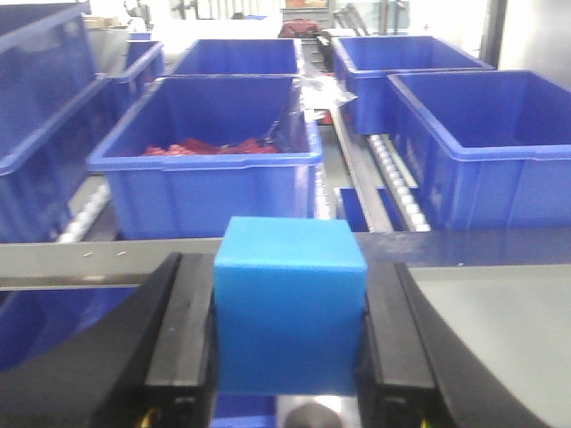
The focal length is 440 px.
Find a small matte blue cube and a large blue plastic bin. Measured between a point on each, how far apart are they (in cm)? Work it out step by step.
Small matte blue cube: at (291, 302), depth ≈ 9.9 cm
Large blue plastic bin: at (206, 191), depth ≈ 68.4 cm
Offset across the image ≈ 11.4 cm
Depth offset = 68.4 − 9.9 = 58.5 cm
Straight-line distance = √(offset across the image² + depth offset²) = √(11.4² + 58.5²) = 59.6 cm
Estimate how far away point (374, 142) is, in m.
1.145
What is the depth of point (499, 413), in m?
0.066
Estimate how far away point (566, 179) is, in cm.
68.4
